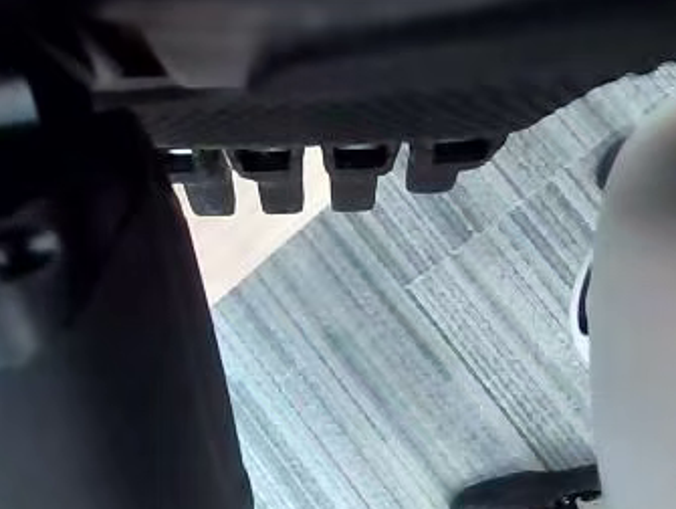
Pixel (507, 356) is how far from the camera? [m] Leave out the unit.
0.620
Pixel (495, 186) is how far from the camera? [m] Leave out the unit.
0.607
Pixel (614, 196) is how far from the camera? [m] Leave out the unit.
0.156
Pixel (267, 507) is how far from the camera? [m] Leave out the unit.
0.697
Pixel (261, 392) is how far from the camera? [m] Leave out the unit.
0.686
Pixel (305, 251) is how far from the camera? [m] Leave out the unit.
0.657
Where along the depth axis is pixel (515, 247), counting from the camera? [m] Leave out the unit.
0.609
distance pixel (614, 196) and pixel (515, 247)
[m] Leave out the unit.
0.464
